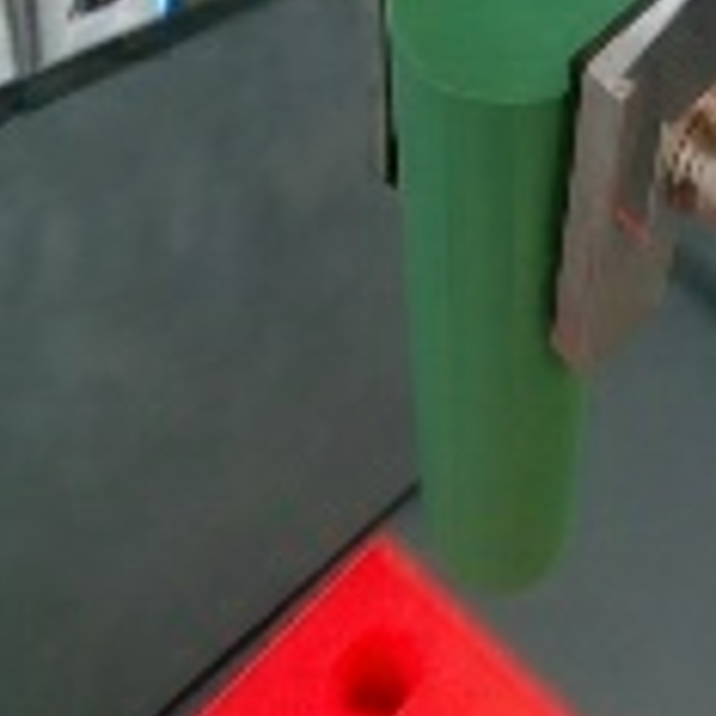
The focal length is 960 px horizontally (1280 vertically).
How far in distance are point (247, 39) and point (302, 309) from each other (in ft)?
0.348

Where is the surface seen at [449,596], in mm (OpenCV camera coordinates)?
(48, 93, 493)

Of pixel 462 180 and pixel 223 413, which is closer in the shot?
pixel 462 180

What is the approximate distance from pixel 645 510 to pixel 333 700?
221mm

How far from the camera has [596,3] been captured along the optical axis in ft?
0.396

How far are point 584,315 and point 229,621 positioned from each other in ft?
1.210

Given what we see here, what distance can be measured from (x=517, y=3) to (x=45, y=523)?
35.3 centimetres

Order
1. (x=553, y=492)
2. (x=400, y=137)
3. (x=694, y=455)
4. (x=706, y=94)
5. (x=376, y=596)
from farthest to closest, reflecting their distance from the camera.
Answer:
1. (x=694, y=455)
2. (x=376, y=596)
3. (x=553, y=492)
4. (x=400, y=137)
5. (x=706, y=94)

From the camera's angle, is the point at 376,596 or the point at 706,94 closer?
the point at 706,94

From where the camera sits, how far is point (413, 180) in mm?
130

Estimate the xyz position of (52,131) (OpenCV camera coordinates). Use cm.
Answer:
(-13.5, -7.6, 44.5)

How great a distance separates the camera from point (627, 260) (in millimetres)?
119

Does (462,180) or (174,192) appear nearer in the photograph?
(462,180)

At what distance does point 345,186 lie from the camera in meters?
0.522

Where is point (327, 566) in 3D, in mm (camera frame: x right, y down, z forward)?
(-15, 81, 499)

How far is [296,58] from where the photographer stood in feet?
1.682

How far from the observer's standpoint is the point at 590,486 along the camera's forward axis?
0.541m

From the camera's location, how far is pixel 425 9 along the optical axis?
0.123 metres

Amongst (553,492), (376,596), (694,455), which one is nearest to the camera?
(553,492)

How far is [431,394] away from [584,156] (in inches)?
2.07

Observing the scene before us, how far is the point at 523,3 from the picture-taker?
0.400 feet

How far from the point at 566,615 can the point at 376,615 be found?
119 mm

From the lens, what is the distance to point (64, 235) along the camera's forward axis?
1.452 ft
